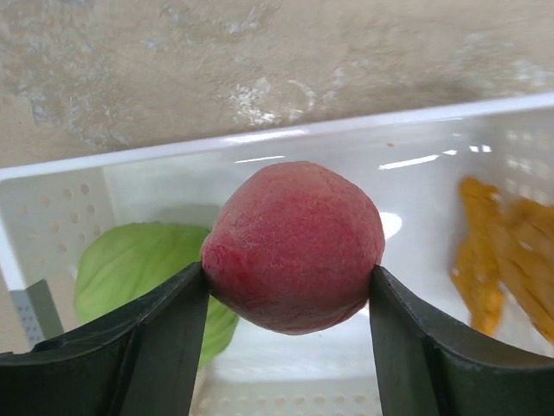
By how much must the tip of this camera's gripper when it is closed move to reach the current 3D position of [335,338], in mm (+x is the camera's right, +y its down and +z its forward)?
(39, 74, 132)

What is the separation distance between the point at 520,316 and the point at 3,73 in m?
0.378

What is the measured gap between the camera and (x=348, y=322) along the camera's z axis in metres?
0.275

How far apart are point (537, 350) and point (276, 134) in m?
0.190

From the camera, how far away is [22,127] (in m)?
0.280

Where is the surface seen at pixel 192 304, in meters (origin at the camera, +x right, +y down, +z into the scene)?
(-0.027, 0.031, 0.122)

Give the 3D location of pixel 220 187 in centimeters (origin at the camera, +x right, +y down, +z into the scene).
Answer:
(-3.8, -1.4, 26.1)

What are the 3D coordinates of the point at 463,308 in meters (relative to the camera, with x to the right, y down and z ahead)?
(0.133, 0.071, 0.254)

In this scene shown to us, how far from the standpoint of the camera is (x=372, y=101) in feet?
0.757

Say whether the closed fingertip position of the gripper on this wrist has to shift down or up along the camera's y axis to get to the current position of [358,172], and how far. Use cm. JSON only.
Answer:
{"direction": "up", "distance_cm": 4.8}

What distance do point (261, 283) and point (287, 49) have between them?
6.40 inches

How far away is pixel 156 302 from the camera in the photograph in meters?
0.103

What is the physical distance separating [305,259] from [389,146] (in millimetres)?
137

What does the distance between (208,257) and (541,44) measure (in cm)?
22.3

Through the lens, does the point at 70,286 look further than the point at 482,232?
Yes

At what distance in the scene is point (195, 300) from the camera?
125 mm

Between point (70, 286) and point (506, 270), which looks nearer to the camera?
point (506, 270)

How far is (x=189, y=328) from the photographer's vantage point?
4.64 inches

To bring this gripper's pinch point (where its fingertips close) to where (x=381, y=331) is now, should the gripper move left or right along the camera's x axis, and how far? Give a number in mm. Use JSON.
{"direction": "right", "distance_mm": 28}

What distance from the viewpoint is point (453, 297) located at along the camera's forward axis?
25.4cm

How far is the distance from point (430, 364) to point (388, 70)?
196 millimetres

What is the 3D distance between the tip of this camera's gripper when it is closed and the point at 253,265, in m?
0.025

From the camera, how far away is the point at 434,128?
0.225 m

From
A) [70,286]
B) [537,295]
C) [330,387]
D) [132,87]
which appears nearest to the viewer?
[537,295]

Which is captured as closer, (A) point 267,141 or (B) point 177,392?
(B) point 177,392

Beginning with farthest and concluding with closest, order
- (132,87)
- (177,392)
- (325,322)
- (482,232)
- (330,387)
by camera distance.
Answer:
(330,387) → (132,87) → (482,232) → (325,322) → (177,392)

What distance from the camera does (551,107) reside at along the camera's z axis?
0.143 metres
